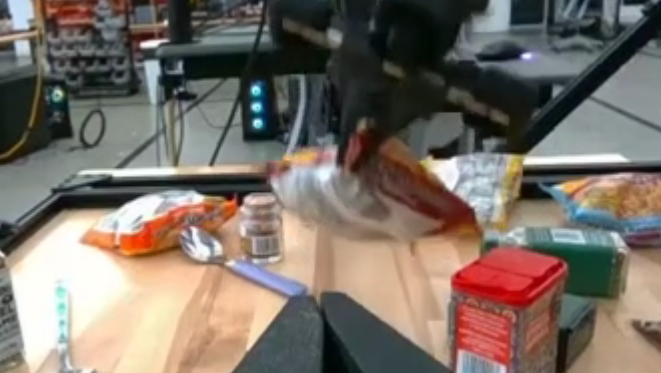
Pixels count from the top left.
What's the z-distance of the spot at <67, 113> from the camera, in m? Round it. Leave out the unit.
4.6
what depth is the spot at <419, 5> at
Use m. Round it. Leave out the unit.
0.4
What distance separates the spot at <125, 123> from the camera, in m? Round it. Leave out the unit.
4.7
